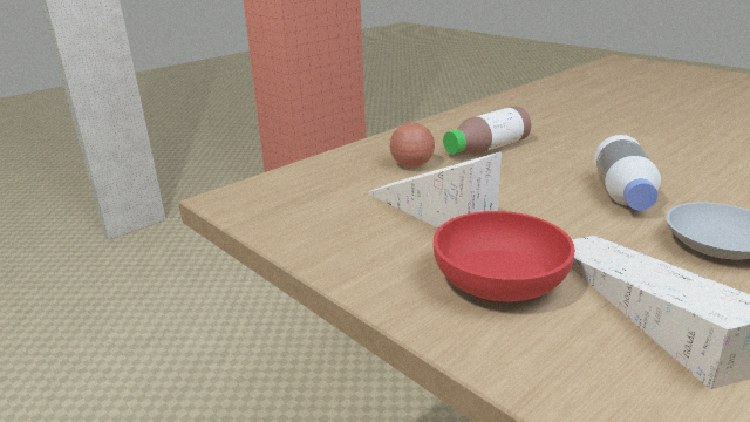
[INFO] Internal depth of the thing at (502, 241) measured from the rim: 3.1cm
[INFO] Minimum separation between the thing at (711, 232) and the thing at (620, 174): 1.8cm
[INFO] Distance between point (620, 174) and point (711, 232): 10.2cm
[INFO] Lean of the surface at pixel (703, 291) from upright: 76 deg
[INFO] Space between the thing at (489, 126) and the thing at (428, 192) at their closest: 10.2cm
